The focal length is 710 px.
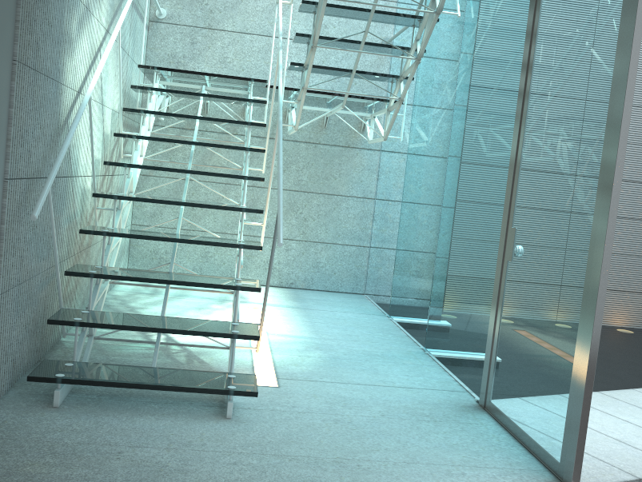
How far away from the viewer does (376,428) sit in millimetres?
2713

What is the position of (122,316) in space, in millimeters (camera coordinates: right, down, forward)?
(-828, 314, 2948)

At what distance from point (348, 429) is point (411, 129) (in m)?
2.73

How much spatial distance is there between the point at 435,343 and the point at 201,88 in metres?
2.31

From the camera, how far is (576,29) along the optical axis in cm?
260

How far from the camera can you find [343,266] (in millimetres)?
5927

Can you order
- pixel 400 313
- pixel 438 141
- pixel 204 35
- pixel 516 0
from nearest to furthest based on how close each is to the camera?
1. pixel 516 0
2. pixel 438 141
3. pixel 400 313
4. pixel 204 35

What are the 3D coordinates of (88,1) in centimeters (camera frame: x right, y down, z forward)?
(-112, -115, 338)

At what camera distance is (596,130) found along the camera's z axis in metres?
2.39

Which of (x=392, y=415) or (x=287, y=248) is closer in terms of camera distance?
(x=392, y=415)

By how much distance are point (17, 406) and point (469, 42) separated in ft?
9.28

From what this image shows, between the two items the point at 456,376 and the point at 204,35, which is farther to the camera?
the point at 204,35

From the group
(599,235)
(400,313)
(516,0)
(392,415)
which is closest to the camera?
(599,235)

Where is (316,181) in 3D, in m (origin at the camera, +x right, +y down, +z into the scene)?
(-0.04, -0.49, 5.83)

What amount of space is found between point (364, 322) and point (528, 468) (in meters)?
2.34

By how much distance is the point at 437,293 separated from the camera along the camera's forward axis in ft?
13.0

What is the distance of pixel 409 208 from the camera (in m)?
4.75

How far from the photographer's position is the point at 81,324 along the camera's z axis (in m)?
2.77

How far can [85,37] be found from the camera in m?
3.39

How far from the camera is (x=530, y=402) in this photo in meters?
2.69

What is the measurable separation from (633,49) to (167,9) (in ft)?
13.7

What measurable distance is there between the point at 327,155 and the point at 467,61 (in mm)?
2135

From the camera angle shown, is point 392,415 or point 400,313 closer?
point 392,415
